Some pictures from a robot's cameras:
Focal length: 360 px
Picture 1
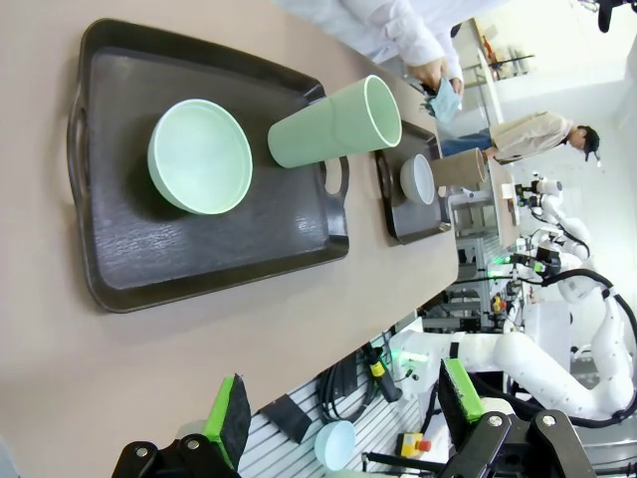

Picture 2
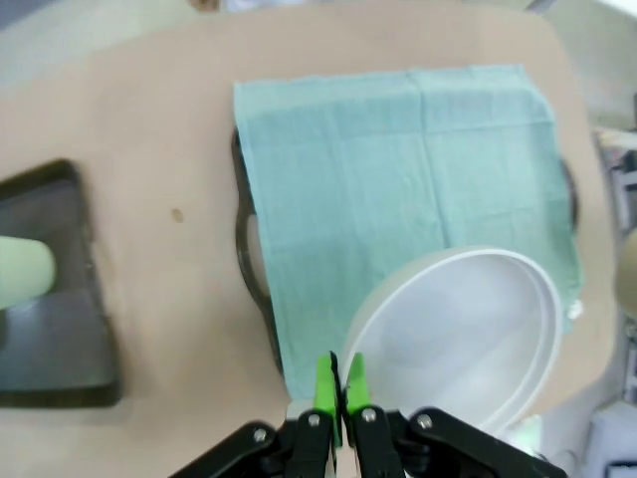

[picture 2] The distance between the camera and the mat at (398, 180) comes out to 39.6 cm.
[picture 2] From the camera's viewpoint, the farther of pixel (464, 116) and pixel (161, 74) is pixel (464, 116).
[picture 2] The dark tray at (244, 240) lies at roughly 36.4 cm from the camera.
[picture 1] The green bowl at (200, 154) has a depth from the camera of 37.0 cm.
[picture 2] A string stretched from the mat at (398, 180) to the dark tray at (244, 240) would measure 18.3 cm.
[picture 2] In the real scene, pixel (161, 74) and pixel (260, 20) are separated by 13.2 cm, point to point.
